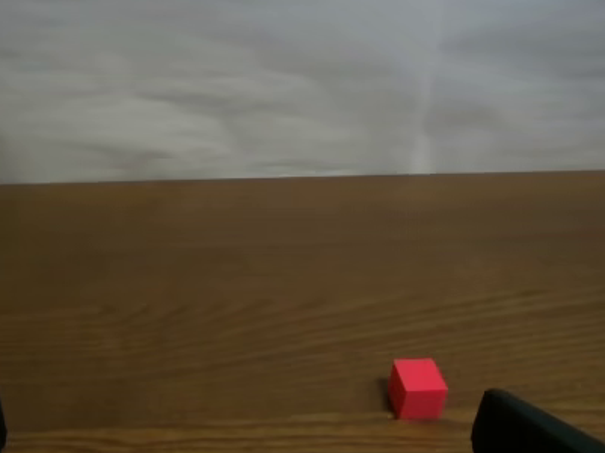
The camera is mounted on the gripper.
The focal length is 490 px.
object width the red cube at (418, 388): 3.4 cm
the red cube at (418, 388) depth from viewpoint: 29.7 cm
